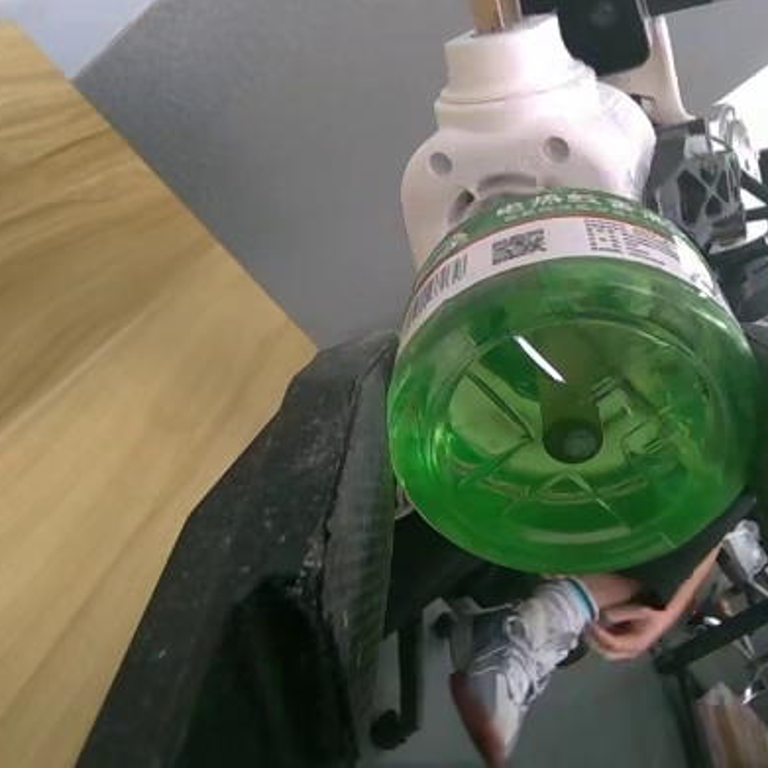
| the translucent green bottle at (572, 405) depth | 91 mm. |
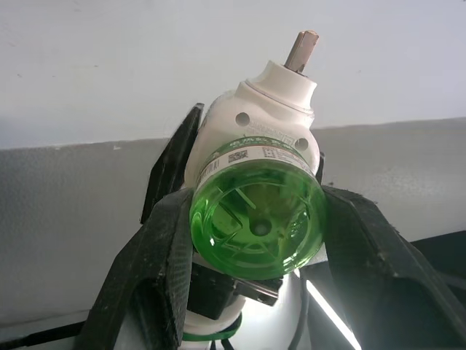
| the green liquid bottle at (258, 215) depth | 90 mm. |
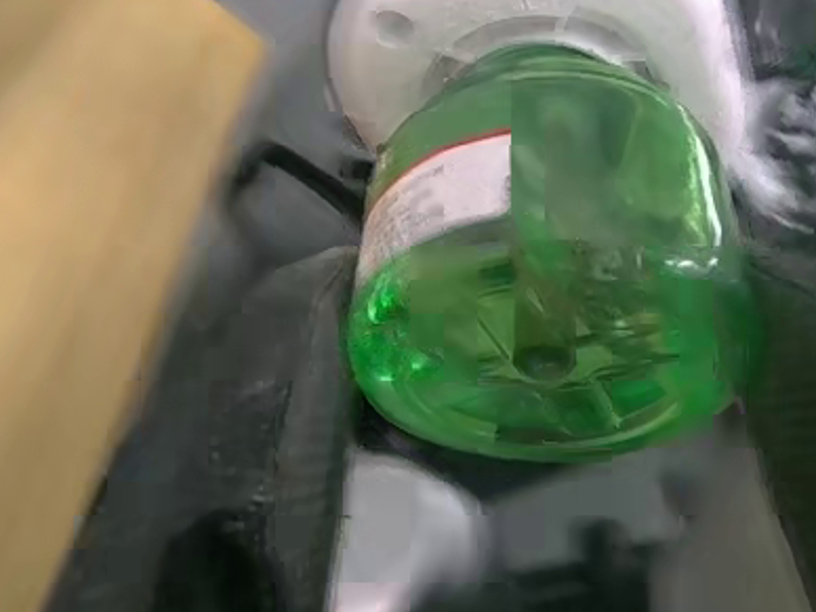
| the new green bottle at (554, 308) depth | 82 mm. |
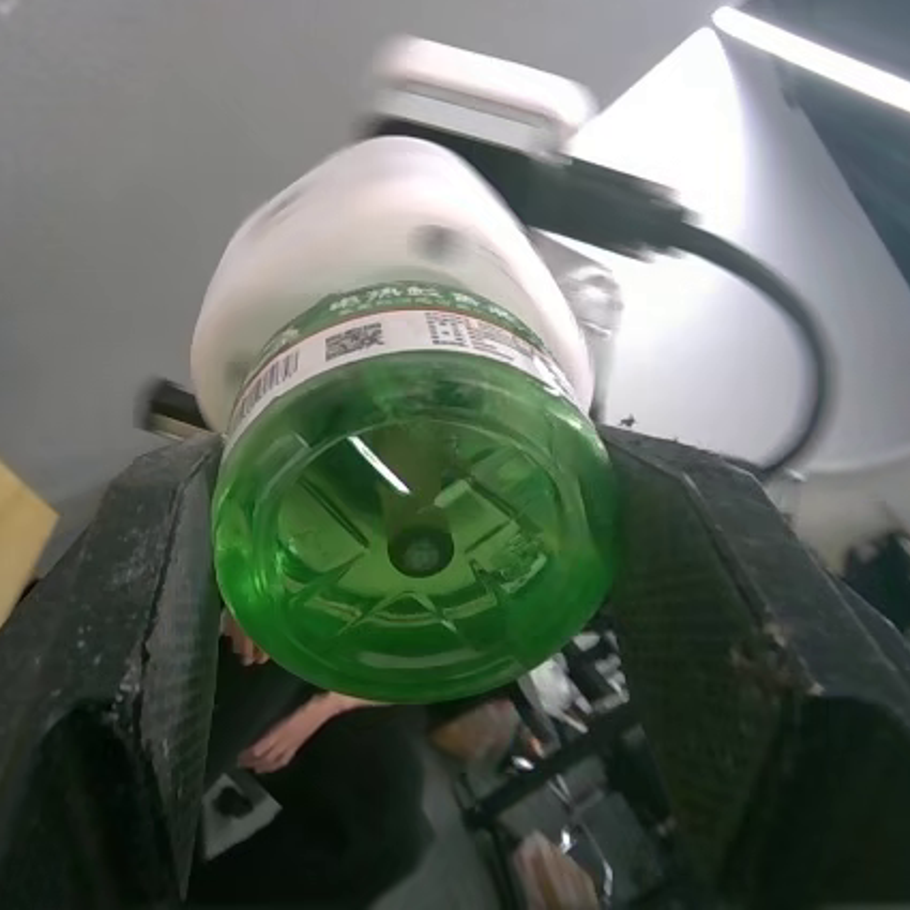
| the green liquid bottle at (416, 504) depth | 88 mm. |
